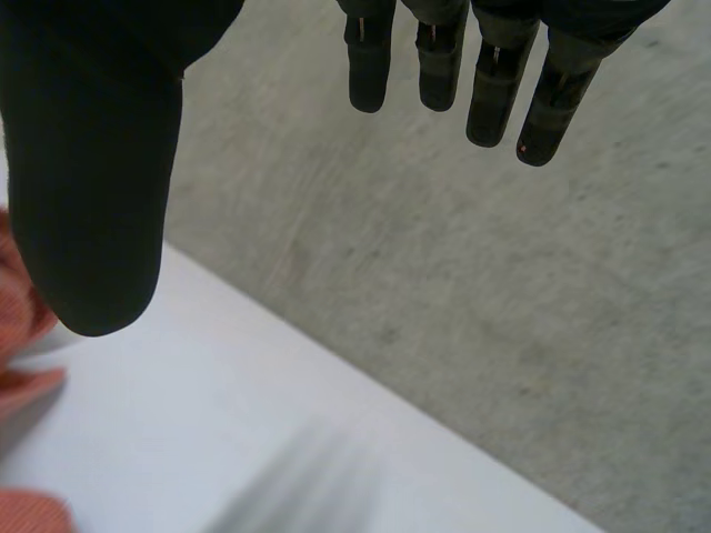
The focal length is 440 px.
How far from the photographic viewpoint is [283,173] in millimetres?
688

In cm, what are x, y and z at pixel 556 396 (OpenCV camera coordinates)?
(27.8, 18.3, 59.2)

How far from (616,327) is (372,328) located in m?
0.326

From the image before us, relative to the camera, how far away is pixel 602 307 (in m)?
0.564

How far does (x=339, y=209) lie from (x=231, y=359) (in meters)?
0.268

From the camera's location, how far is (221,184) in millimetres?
724

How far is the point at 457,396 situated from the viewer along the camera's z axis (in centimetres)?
63.3

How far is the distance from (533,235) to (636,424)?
0.278m

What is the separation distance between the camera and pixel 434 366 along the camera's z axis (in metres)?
0.639

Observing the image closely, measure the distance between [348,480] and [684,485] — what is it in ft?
1.427

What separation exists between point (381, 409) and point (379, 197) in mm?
303

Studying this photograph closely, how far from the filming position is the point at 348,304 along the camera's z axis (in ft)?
2.206

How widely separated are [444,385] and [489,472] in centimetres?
12.6

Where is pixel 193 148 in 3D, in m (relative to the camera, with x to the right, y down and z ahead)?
(-0.266, -0.193, 0.735)

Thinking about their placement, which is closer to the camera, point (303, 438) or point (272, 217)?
point (303, 438)

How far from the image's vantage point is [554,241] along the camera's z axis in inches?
22.64

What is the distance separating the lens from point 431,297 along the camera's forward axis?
63.2 cm

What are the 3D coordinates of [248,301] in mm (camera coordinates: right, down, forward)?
(-164, 61, 694)

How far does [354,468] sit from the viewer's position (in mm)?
505
